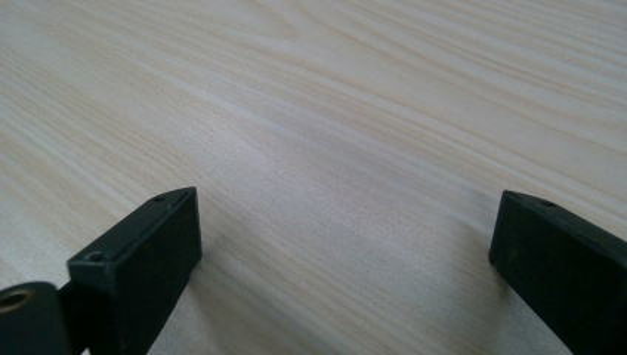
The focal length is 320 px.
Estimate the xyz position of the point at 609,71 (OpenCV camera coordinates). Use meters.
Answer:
(0.126, -0.045, 0.136)

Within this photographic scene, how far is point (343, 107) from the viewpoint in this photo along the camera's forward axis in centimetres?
12.8

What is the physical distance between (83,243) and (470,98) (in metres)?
0.150

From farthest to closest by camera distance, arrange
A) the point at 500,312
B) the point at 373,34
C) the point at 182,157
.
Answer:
1. the point at 373,34
2. the point at 182,157
3. the point at 500,312

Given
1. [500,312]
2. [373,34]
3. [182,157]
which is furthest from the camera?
[373,34]

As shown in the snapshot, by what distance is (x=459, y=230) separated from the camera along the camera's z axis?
10.5 centimetres

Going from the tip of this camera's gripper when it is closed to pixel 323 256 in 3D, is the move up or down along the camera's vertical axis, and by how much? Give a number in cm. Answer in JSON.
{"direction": "down", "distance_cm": 1.8}

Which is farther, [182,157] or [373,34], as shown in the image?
[373,34]

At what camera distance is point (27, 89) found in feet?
0.434

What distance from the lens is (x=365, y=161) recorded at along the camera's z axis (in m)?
0.116

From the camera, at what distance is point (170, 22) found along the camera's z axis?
0.150m

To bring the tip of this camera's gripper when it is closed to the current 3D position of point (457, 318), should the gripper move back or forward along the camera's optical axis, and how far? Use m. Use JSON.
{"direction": "back", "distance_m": 0.019}

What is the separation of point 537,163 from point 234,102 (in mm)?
116

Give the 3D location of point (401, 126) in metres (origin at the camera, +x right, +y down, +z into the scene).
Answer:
(0.034, -0.019, 0.123)

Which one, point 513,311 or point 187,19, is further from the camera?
point 187,19

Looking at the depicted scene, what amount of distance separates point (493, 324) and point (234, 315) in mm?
75

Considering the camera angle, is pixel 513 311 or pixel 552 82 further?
pixel 552 82

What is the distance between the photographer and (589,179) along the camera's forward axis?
0.113 metres

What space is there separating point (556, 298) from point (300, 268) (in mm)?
64

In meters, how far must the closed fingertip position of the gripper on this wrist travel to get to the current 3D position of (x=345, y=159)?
0.014

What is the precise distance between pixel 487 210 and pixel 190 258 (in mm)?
94

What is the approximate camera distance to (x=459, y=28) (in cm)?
14.8

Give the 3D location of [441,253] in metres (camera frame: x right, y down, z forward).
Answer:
(0.041, 0.024, 0.101)

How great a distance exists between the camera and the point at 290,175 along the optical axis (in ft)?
0.374

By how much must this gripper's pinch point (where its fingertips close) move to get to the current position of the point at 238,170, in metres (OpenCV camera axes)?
(-0.035, -0.009, 0.002)

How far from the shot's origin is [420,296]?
0.314ft

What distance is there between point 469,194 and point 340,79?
6.7cm
